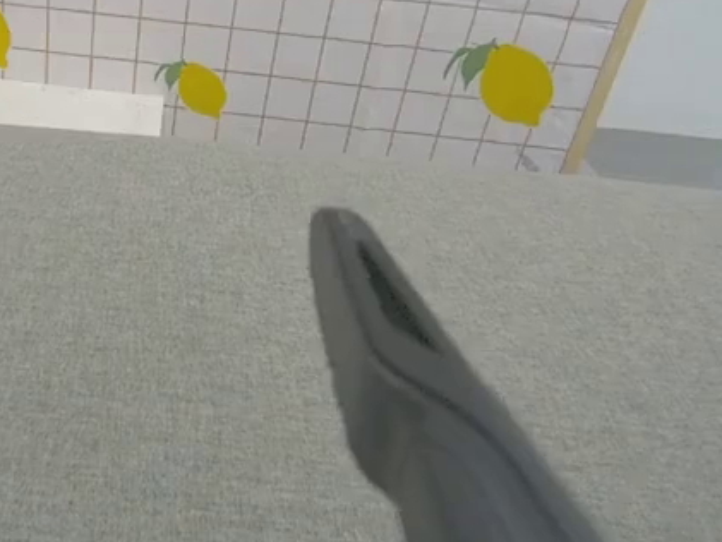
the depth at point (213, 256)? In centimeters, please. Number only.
31.5

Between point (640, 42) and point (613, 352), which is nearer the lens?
point (613, 352)

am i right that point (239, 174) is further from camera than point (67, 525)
Yep

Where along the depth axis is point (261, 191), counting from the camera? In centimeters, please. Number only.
37.0

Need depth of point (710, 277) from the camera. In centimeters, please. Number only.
39.0

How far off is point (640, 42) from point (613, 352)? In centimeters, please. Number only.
90.6

